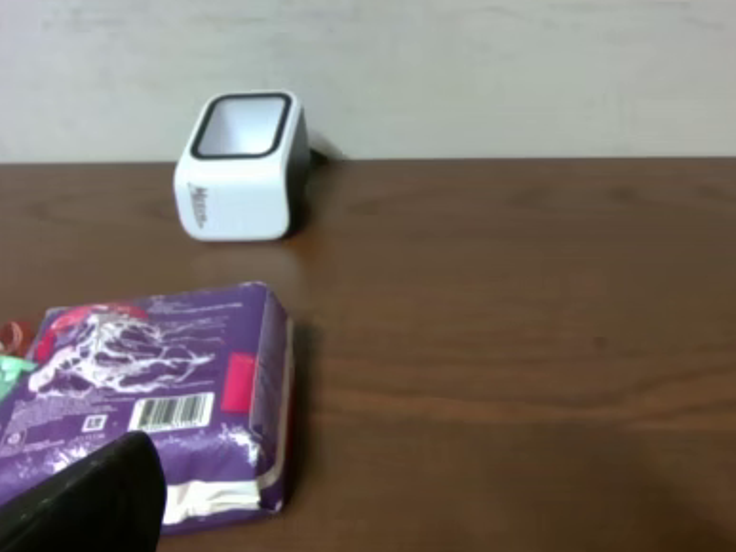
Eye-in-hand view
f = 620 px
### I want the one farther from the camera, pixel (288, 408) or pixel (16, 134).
pixel (16, 134)

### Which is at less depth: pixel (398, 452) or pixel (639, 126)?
pixel (398, 452)

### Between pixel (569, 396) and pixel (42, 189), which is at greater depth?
pixel (42, 189)

